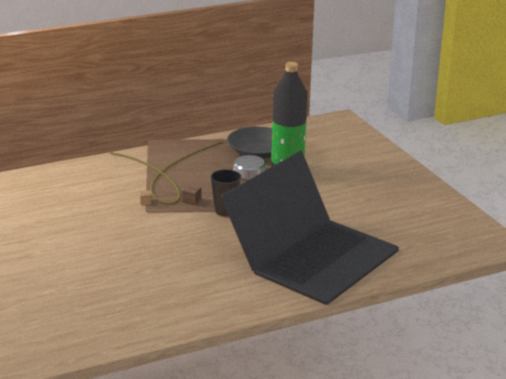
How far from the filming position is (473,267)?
2.625m

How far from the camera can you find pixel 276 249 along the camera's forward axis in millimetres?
2636

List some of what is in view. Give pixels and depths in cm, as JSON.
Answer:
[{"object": "block", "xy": [191, 194], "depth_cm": 284.6}, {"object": "cup", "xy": [223, 185], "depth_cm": 275.9}]

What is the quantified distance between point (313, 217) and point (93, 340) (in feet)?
2.190

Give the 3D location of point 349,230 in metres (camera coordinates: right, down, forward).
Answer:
(0.233, 0.100, 2.739)

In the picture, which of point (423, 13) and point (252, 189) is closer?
point (252, 189)

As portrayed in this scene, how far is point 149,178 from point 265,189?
1.490 ft

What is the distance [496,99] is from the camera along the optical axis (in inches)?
206.03

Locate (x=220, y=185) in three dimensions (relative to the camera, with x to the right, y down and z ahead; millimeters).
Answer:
(-80, -11, 2760)

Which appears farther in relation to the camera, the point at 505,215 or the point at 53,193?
the point at 505,215

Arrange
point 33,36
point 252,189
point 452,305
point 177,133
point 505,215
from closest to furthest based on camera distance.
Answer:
point 252,189 → point 33,36 → point 177,133 → point 452,305 → point 505,215

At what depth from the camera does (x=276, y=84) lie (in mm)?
3582

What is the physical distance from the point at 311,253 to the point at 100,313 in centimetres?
52.2

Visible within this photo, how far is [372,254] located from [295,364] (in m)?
1.010

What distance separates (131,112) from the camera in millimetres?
3404

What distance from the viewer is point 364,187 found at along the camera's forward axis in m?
2.965

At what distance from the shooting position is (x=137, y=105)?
3402 millimetres

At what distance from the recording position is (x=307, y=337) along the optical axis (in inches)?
145.27
